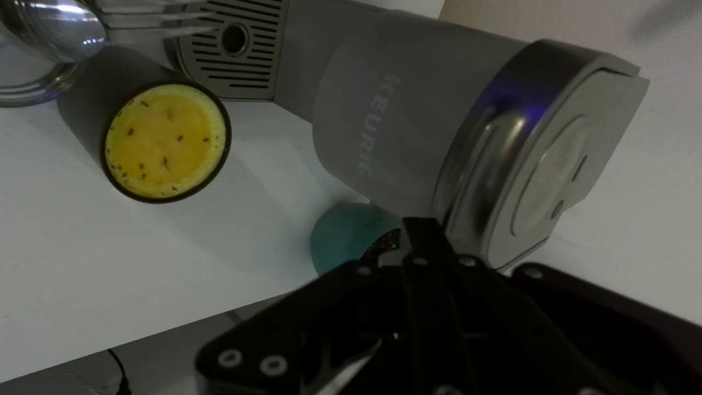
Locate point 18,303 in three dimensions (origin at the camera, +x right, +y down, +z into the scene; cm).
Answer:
(-29.3, 9.1, 35.6)

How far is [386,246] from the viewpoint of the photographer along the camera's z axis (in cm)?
60.0

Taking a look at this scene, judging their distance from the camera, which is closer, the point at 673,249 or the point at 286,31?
the point at 286,31

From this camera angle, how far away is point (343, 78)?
0.217m

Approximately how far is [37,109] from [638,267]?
83.9cm

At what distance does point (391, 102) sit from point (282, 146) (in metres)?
0.306

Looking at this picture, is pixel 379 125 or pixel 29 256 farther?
pixel 29 256

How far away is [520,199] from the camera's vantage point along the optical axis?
18.4 cm

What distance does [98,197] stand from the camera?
360 mm

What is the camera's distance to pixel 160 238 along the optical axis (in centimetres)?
42.7

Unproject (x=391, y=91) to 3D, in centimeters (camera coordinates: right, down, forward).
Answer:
(2.0, -5.3, 19.7)

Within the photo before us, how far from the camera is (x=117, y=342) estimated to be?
45.7 cm

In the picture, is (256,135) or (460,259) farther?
(256,135)

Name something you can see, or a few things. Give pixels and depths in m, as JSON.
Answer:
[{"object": "spoon", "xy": [62, 27], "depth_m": 0.170}, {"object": "slotted drip tray", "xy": [246, 71], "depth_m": 0.377}, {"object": "dark-cupped yellow candle", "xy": [164, 142], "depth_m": 0.280}, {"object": "teal-potted plant", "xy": [340, 236], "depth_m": 0.570}]

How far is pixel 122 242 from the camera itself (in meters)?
0.398

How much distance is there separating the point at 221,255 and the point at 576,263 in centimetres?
63.4

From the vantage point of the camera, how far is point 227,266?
0.522 m

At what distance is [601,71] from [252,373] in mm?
187
